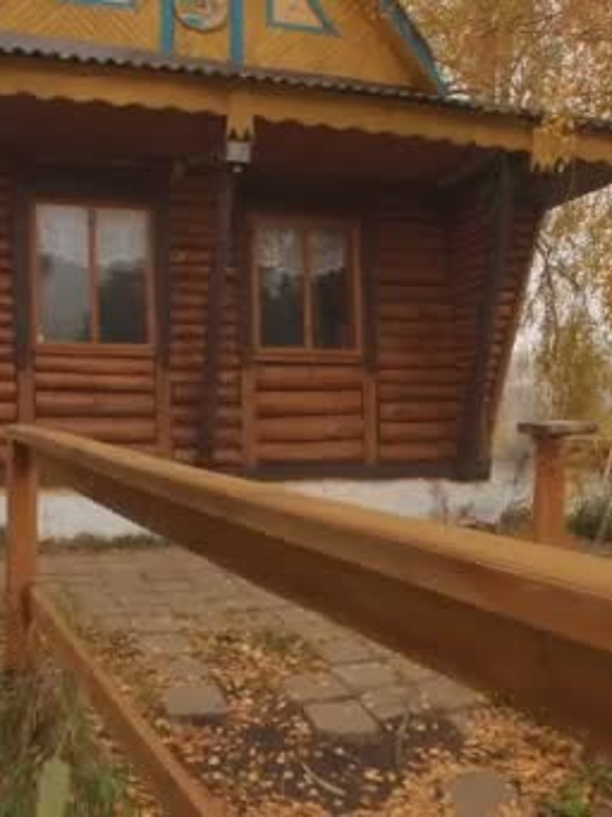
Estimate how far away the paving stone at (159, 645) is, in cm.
413.3
